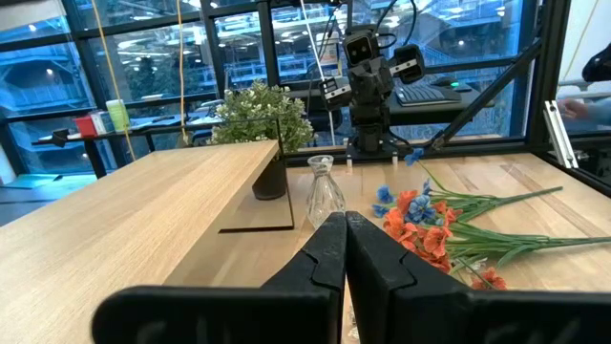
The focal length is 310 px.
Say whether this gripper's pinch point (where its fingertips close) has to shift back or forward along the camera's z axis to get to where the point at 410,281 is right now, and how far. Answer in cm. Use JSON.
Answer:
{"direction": "back", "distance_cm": 4.9}

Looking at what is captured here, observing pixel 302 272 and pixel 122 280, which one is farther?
pixel 122 280

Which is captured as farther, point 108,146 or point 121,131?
point 108,146

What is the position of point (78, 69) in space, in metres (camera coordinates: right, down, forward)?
(-2.372, -1.094, 3.159)

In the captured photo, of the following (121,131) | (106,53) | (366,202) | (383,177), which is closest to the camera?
(366,202)

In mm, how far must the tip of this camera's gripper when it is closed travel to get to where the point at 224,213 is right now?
162

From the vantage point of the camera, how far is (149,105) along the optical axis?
3071 mm

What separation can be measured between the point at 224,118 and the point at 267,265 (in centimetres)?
27.3

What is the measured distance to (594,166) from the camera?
0.661m

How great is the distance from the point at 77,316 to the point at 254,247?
1.046 ft

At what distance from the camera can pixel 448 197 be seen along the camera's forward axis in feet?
1.615

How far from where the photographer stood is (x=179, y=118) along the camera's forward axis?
6.690 ft

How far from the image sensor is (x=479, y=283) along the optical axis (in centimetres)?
32.3

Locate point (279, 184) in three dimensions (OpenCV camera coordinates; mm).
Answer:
(-57, 19, 612)

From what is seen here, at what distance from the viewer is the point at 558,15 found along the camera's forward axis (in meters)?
0.587

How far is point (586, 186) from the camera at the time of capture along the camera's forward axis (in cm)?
51.6

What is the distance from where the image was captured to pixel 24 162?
11.592ft

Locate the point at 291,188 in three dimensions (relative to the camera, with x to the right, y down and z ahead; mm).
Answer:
(-35, 29, 661)

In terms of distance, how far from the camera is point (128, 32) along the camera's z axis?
2991mm

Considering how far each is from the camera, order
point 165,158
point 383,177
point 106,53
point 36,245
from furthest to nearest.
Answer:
1. point 106,53
2. point 383,177
3. point 165,158
4. point 36,245

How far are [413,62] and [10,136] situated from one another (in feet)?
15.111

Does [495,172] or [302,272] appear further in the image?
[495,172]

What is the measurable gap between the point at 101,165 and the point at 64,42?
1.565 meters

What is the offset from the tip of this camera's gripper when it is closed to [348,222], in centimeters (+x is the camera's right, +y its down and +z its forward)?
(0.3, -0.4, -1.3)

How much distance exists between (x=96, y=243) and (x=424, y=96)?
40.79 inches

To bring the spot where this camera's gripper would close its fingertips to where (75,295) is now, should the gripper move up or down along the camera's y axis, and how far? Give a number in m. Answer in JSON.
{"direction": "down", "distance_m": 0.047}

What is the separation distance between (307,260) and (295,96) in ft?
3.461
